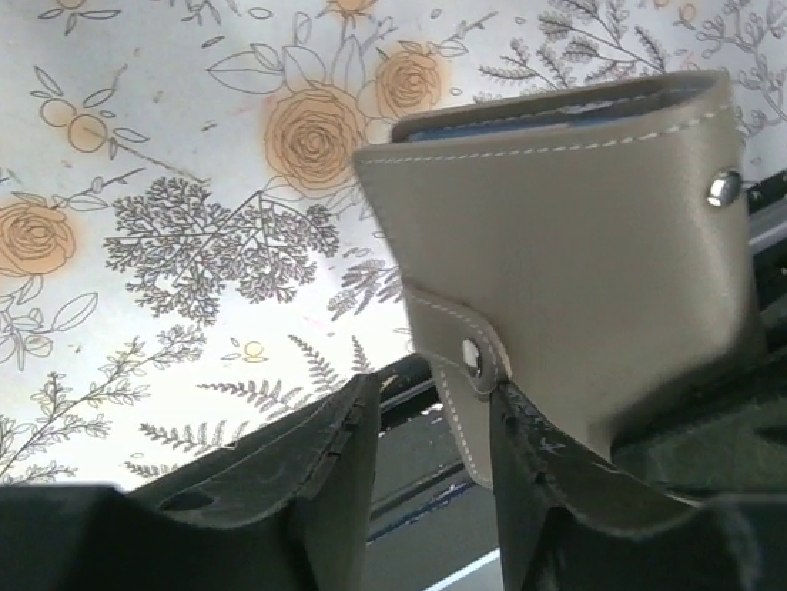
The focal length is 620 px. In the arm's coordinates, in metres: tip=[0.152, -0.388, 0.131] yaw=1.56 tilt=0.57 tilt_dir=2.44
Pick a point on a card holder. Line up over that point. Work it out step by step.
Card holder: at (555, 197)
Where the gripper would land: (430, 387)
Offset right in the picture ≈ 0.010 m
Offset up in the picture ≈ 0.054 m
Picture right, in the arm's axes = (cos(yaw), sin(yaw)) = (cos(1.56), sin(1.56)) = (0.011, 1.000)
Picture up, in the arm's axes = (-sin(yaw), cos(yaw)) = (-1.000, 0.011)
Move = offset right × picture right + offset up × picture up = 0.010 × (0.011, 1.000) + 0.054 × (-1.000, 0.011) = (-0.054, 0.011) m
Target = tip + move = (0.152, -0.388) + (-0.054, 0.011) = (0.098, -0.377) m
Length of the move = √((-0.054)² + 0.011²) = 0.055 m
Already lined up (within 0.02 m)? 0.055 ≥ 0.02, so no
